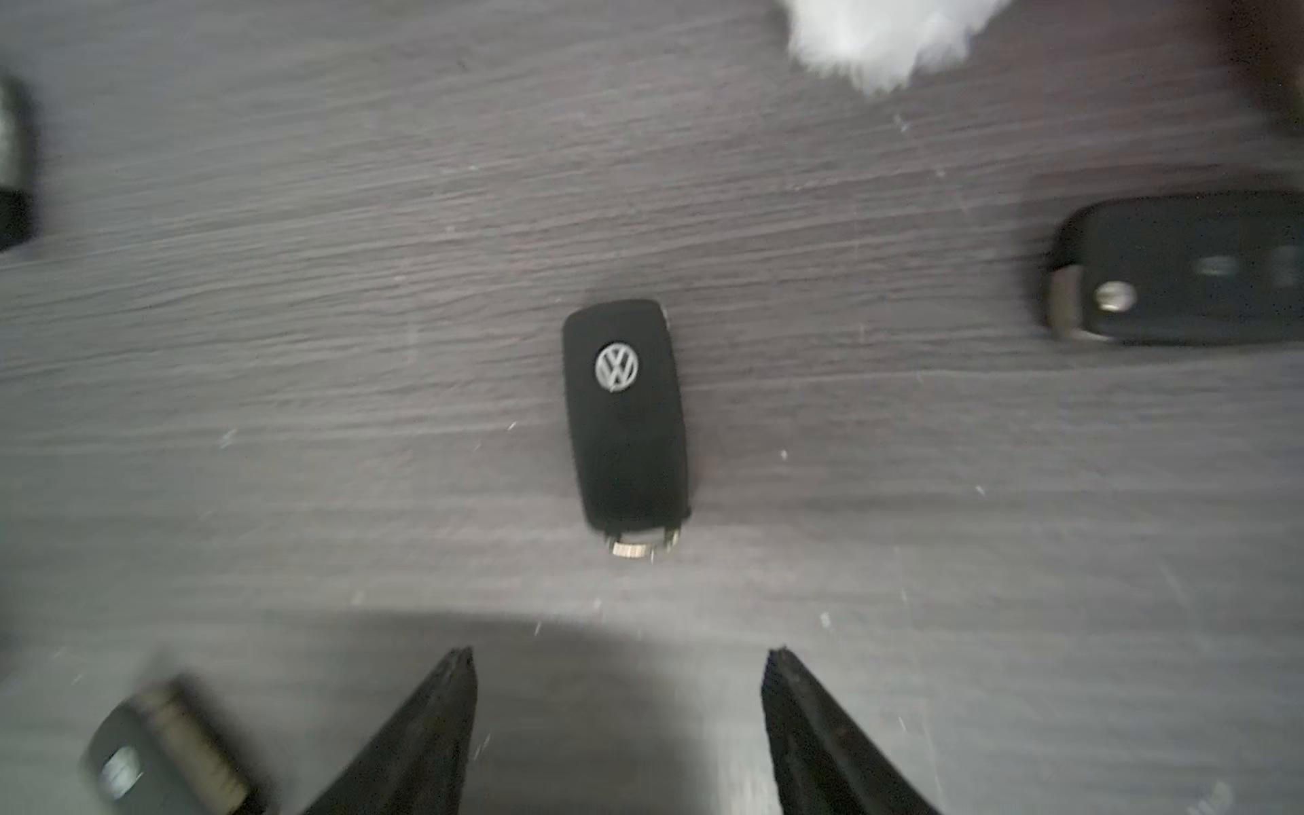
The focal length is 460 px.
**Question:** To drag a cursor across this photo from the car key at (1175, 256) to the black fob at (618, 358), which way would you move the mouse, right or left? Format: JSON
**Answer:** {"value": "left"}

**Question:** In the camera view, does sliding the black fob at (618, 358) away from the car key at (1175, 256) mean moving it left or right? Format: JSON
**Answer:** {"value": "left"}

